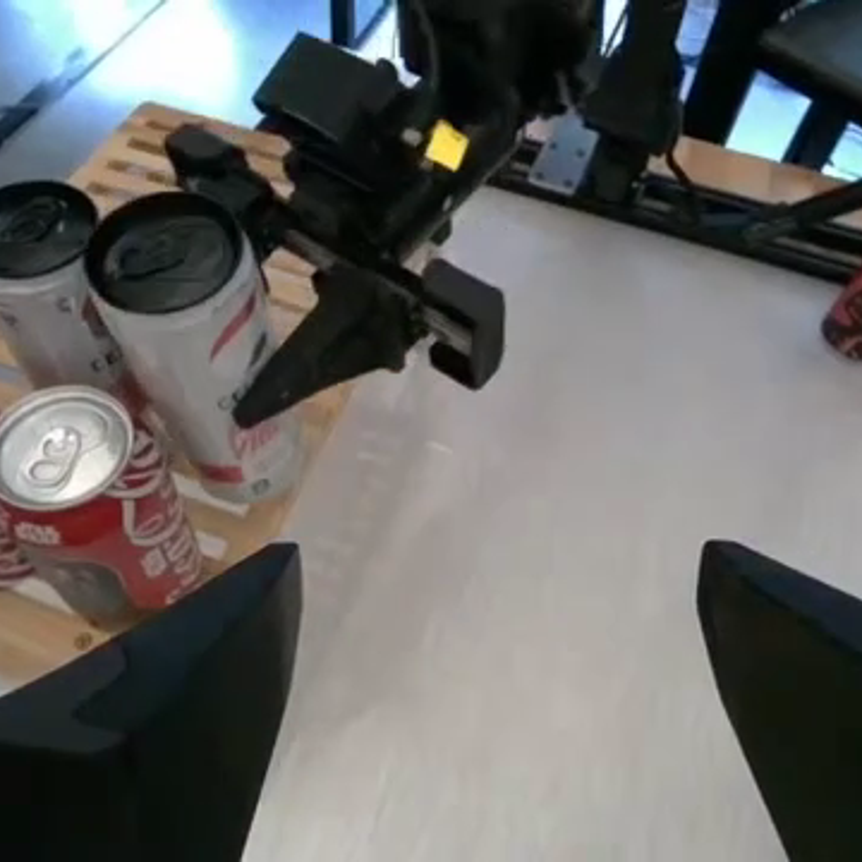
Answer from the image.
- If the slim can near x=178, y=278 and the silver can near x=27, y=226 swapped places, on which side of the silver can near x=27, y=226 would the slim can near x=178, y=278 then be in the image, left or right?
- Left.
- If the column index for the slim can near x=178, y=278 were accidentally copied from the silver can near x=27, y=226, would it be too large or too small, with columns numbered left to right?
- Too small.
